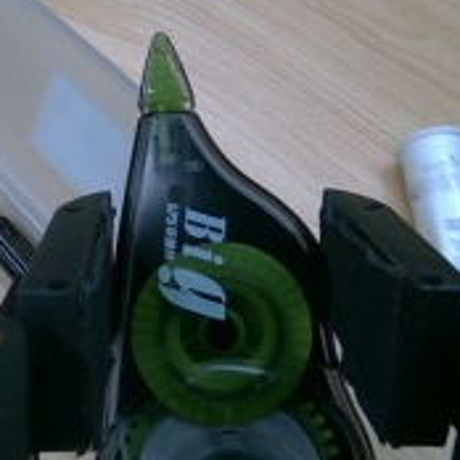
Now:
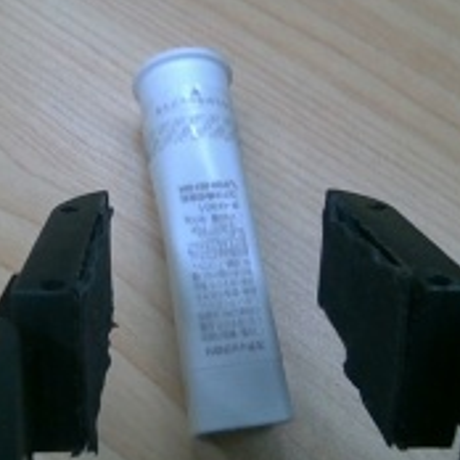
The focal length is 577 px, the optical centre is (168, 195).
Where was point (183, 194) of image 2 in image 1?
[448, 224]
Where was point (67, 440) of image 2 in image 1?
on the gripper
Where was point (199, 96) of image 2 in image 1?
[455, 160]
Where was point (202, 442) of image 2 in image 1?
hidden
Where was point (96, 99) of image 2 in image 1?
[359, 148]
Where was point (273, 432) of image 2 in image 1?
out of view
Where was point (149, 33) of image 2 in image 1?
[391, 100]
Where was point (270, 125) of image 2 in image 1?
out of view
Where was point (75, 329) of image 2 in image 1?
on the gripper
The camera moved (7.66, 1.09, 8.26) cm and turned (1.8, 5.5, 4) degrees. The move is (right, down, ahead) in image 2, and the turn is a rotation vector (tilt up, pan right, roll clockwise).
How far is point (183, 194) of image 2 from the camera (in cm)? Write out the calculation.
Same point in image 1: (448, 224)
Lens distortion: small
Without the rotation = (448, 224) rotated by (-1.8, -5.5, -4) degrees = (385, 224)
Parallax in x = 385 - 183 = 202 px
Pixels from centre = 385 - 168 = 217 px
Depth = (focal length * move right - pixels from centre * move ahead) / parallax = (577 * 7.66 - 217 * 8.26) / 202 = (4419.82 - 1792.42) / 202 = 2627.4 / 202 = 13.0 cm
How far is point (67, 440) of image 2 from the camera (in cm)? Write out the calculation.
Same point in image 1: it moves with the camera, so can't triangulate
Estimated depth ~ 7.4 cm
